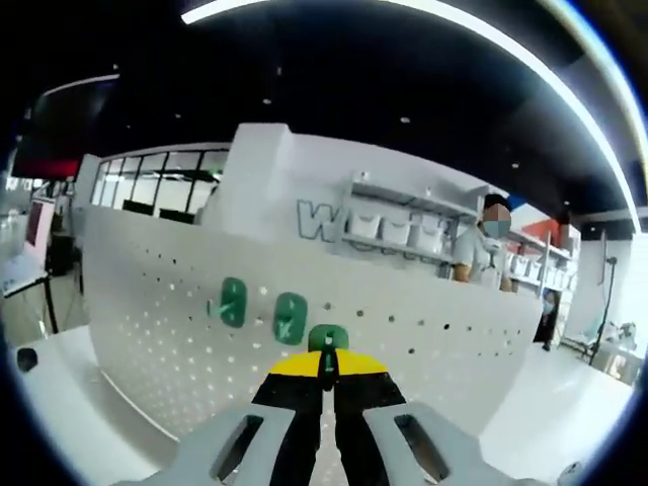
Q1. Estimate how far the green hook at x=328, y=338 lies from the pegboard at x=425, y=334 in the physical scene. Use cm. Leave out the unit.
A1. 8.8

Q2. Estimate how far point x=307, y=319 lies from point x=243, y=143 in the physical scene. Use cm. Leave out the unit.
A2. 299.5

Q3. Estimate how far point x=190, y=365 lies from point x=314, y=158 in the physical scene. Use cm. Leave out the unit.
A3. 283.8

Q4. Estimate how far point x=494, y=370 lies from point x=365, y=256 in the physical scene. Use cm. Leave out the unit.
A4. 243.8

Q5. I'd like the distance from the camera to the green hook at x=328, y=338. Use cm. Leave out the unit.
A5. 12.4

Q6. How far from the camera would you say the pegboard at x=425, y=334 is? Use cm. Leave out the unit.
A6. 15.6

